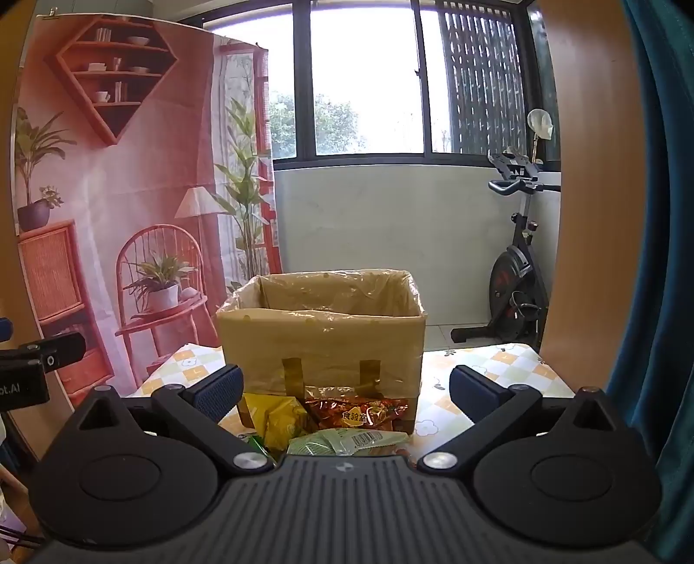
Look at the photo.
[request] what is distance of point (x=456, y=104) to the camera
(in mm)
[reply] 1715 mm
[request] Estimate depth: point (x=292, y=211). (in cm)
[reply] 183.6 cm
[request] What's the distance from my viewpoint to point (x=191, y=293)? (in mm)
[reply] 1250 mm
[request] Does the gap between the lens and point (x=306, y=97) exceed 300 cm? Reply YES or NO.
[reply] NO
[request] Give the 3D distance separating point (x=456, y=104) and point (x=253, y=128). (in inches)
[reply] 49.1 in
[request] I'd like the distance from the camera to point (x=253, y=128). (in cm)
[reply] 141.4 cm
